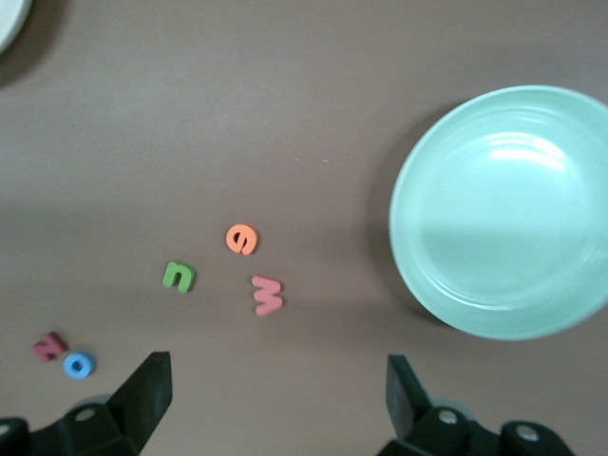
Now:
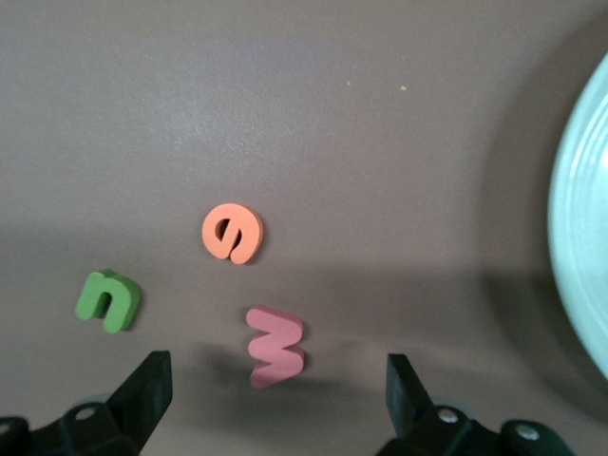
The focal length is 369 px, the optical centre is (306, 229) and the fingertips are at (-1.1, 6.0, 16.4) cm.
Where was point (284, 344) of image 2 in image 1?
[272, 293]
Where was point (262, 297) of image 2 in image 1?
[259, 270]
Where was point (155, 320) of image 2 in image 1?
[204, 285]
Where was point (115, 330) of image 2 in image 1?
[184, 291]
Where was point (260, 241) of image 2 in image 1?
[256, 243]
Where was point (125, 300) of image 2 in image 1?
[188, 276]
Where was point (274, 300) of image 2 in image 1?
[265, 271]
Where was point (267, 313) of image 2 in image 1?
[262, 278]
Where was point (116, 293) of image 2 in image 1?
[183, 272]
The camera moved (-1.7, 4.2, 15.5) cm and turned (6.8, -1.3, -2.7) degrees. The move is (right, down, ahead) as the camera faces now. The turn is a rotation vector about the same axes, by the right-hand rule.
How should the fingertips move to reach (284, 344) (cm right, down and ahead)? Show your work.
Same point in image 1: (272, 293)
Lens distortion: small
With the camera's turn undone = (272, 293) rotated by (-6.8, 1.3, 2.7) degrees = (275, 338)
Parallax in x = 275 - 284 = -9 px, too small to triangulate
Depth ≈ 16.3 cm
Right of the camera = (x - centre x) × depth / focal length = (284 - 306) × 16.3 / 369 = -1.0 cm
Down from the camera = (y - centre y) × depth / focal length = (344 - 229) × 16.3 / 369 = 5.1 cm
Offset = (right, down, depth) - fingertips = (-1.0, 5.1, 16.3) - (-1.1, 6.0, 16.4) = (0.1, -0.9, -0.1) cm
Between the fingers? yes
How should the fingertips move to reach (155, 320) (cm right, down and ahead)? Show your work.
Same point in image 1: (204, 285)
Lens distortion: small
With the camera's turn undone = (204, 285) rotated by (-6.8, 1.3, 2.7) degrees = (207, 326)
Parallax in x = 207 - 155 = 52 px
Pixels from centre = 207 - 306 = -99 px
Depth = (focal length × move right - pixels from centre × move ahead) / parallax = (369 × (-1.7) - (-99) × 15.5) / 52 = (-627.3 - (-1534.5)) / 52 = 907.2 / 52 = 17.4 cm
Right of the camera = (x - centre x) × depth / focal length = (155 - 306) × 17.4 / 369 = -7.1 cm
Down from the camera = (y - centre y) × depth / focal length = (320 - 229) × 17.4 / 369 = 4.3 cm
Offset = (right, down, depth) - fingertips = (-7.1, 4.3, 17.4) - (-1.1, 6.0, 16.4) = (-6.0, -1.7, 1.0) cm
Between the fingers? no
